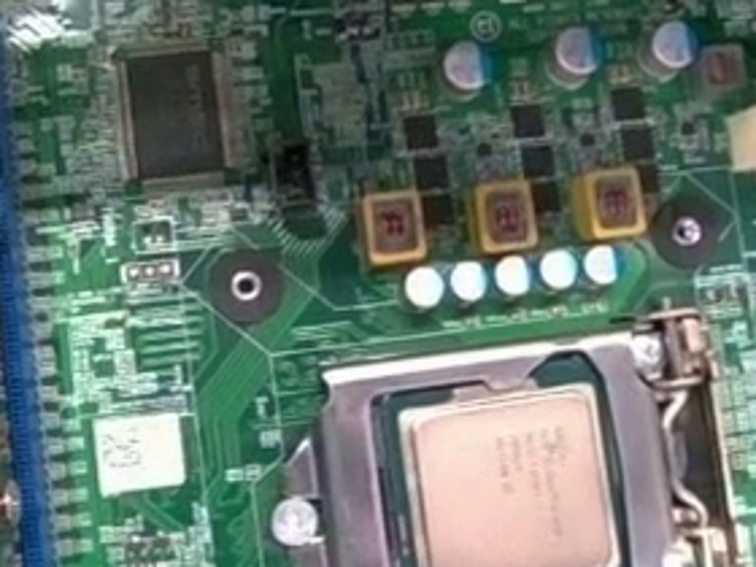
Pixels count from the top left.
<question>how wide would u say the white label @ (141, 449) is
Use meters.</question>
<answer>0.013 m</answer>
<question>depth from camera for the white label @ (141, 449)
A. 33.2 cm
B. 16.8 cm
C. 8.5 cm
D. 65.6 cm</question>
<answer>B. 16.8 cm</answer>
